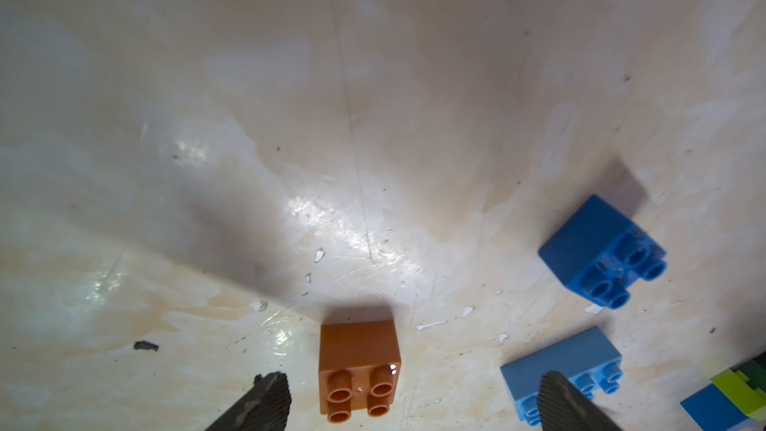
Lining up the fingers on the blue square brick @ (600,252) means moving them 68 mm right and 35 mm up.
To be level with the blue square brick @ (600,252), the gripper must still advance 25 mm.
